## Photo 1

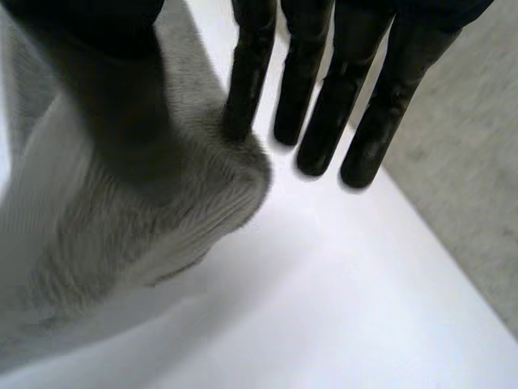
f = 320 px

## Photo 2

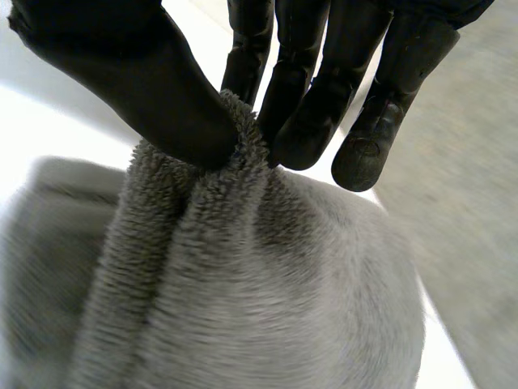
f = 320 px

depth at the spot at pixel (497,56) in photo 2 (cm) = 65.7
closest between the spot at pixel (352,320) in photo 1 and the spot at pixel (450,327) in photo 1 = spot at pixel (352,320) in photo 1
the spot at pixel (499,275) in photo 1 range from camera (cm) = 57.5
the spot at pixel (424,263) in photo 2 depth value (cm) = 64.1
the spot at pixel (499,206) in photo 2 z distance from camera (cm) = 57.9
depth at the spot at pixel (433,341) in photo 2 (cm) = 50.8
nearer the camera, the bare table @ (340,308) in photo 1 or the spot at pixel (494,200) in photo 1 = bare table @ (340,308) in photo 1
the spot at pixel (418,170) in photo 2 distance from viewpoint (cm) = 70.5
